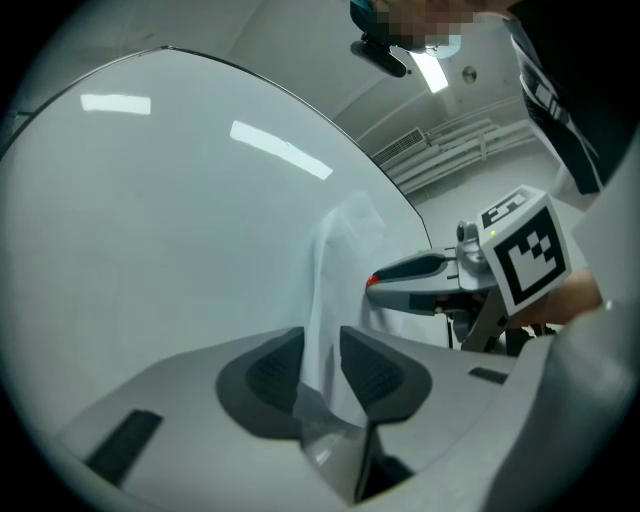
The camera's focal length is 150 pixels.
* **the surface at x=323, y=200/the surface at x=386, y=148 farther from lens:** surface at x=386, y=148
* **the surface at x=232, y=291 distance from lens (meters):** 0.091
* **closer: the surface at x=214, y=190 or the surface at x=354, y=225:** surface at x=214, y=190
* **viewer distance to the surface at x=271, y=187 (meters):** 0.140
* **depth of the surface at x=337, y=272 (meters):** 0.161
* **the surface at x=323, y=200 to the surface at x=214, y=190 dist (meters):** 0.126
